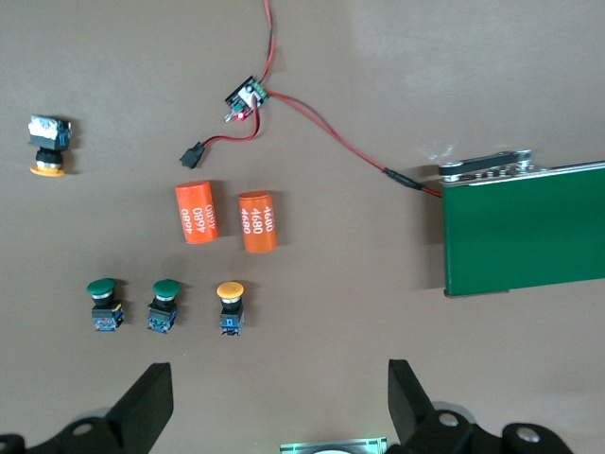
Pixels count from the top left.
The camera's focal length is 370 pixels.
Can you estimate how long the orange cylinder at (x=194, y=196) is in centimeters?
8.4 cm.
Can the hand, opened 11 cm, get around the orange cylinder at (x=194, y=196)? Answer yes or no.
Yes.
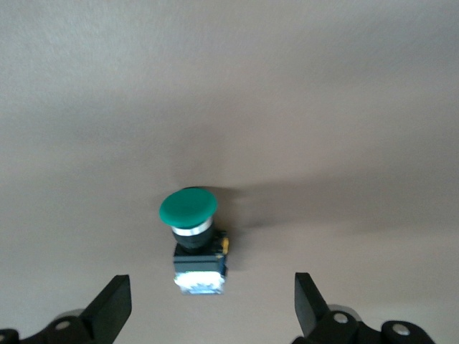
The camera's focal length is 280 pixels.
Can the hand, opened 2 cm, get around the green button? Answer yes or no.
No.
